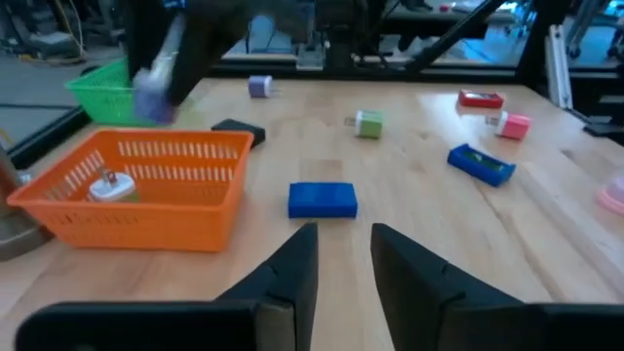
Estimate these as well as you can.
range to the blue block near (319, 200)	285 mm
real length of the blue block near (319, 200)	61 mm
